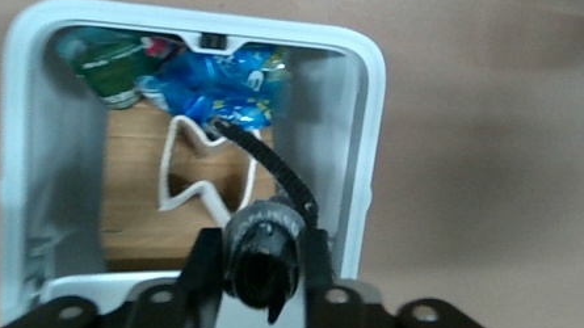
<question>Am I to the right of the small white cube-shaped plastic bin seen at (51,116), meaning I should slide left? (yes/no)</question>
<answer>Yes.</answer>
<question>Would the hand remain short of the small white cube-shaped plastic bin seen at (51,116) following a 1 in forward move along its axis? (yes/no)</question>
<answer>Yes.</answer>
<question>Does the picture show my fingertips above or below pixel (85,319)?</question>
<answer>Above.</answer>
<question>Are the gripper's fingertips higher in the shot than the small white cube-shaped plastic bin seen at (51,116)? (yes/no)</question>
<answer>No.</answer>
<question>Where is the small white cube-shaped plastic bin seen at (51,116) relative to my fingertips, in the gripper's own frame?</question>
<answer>Left by 3.5 in, up by 1.9 in, forward by 1.9 in.</answer>
